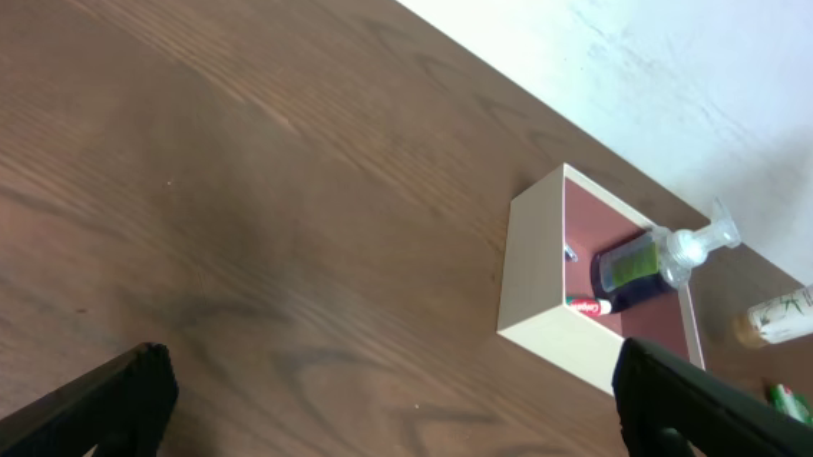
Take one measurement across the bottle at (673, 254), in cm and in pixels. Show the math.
True span ~ 16.6 cm
Endpoints: (594, 292), (735, 225)
Apparent span = sqrt((735 - 594)**2 + (292 - 225)**2) = 156 px
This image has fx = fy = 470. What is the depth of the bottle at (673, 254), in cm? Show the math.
Depth = focal length * true span / apparent span = 470 * 16.6 / 156 = 50.0 cm
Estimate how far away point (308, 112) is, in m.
0.50
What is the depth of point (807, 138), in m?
0.70
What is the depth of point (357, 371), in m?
0.39
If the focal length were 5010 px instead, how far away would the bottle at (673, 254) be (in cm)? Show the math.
Depth = focal length * true span / apparent span = 5010 * 16.6 / 156 = 533.1 cm
